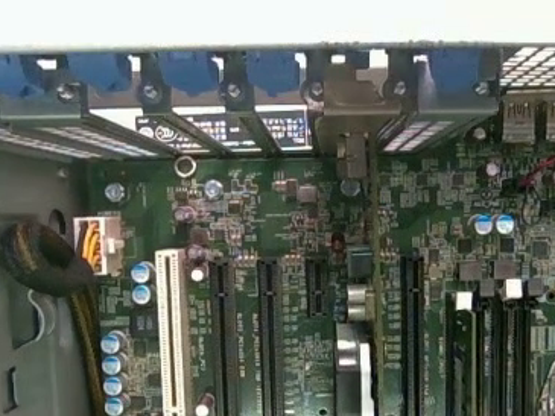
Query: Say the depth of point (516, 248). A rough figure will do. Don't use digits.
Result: twenty-five centimetres
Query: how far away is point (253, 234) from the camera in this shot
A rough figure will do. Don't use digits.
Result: twenty-six centimetres
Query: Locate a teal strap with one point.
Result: no teal strap in view
